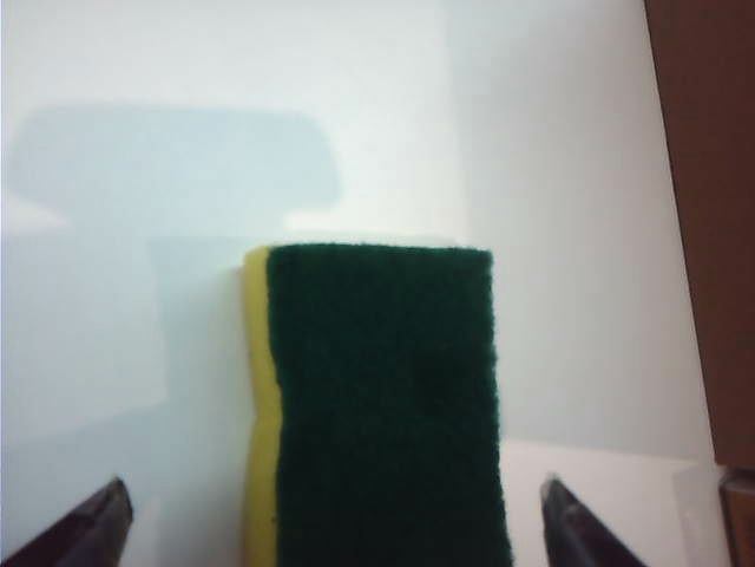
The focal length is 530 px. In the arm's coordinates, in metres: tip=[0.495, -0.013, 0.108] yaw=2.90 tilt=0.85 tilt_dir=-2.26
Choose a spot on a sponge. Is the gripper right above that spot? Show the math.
Sponge: at (373, 455)
Where the gripper would land: (276, 475)
Gap right in the picture ≈ 0.026 m
Gap up in the picture ≈ 0.004 m
Picture right, in the arm's axes = (cos(yaw), sin(yaw)) = (cos(2.90), sin(2.90)) = (-0.971, 0.239)
Picture up, in the arm's axes = (-sin(yaw), cos(yaw)) = (-0.239, -0.971)
Move = gap right × picture right + gap up × picture up = 0.026 × (-0.971, 0.239) + 0.004 × (-0.239, -0.971) = (-0.026, 0.002) m
Goal = tip + move = (0.495, -0.013) + (-0.026, 0.002) = (0.469, -0.011) m
Length of the move = √((-0.026)² + 0.002²) = 0.026 m
Lined up (within 0.02 m)? 0.026 ≥ 0.02, so no
